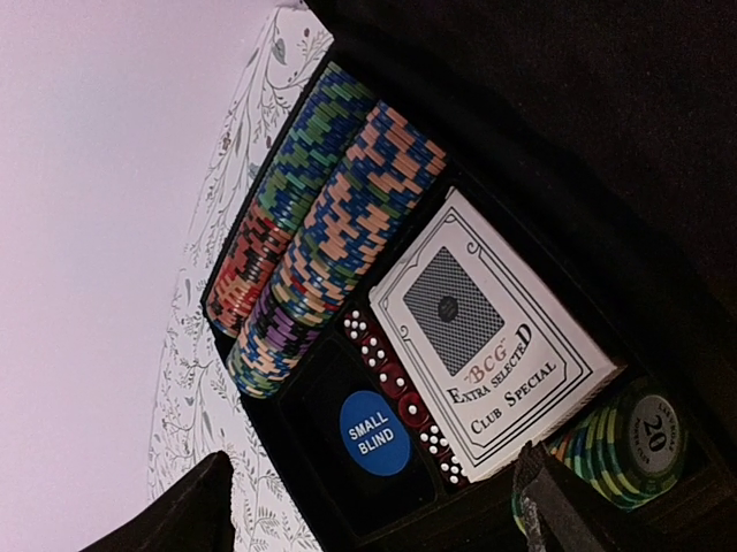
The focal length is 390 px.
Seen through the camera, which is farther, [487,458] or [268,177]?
[268,177]

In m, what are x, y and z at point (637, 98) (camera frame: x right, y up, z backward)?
(0.053, 0.035, -0.060)

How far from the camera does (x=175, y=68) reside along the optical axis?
26.1 cm

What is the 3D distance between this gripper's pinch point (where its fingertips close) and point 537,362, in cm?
6.4

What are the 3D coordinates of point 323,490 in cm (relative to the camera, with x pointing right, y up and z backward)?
(-2.7, -12.2, -19.7)

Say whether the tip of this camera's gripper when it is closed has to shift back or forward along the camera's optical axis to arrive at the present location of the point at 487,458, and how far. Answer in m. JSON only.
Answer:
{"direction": "forward", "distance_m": 0.037}

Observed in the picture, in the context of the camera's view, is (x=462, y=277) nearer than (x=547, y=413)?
No

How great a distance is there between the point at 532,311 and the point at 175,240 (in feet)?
1.138

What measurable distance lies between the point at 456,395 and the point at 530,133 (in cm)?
9.5

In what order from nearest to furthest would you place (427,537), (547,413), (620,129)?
(620,129) < (547,413) < (427,537)

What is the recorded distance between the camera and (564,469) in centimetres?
7.5

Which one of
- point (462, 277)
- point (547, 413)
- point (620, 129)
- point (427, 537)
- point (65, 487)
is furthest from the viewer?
point (65, 487)

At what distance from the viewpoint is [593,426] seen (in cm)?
10.2

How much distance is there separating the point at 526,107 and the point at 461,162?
3.1cm

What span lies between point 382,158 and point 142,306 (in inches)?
13.70

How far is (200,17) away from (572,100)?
29.7 centimetres

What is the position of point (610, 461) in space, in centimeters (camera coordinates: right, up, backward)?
(7.1, -5.6, -9.2)

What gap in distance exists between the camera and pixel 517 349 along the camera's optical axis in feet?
0.410

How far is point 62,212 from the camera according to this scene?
0.260m

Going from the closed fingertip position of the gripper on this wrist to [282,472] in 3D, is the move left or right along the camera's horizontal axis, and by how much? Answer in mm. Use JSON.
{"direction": "left", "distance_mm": 51}

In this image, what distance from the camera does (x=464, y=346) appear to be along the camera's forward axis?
13.8 cm

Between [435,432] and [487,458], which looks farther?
[435,432]

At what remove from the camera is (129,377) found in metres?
0.410

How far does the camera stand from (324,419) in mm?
218

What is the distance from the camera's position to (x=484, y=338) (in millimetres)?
133

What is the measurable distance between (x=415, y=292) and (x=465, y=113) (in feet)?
0.232

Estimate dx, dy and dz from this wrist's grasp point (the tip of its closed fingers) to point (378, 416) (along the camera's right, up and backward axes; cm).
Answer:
(0.3, -2.0, -9.7)
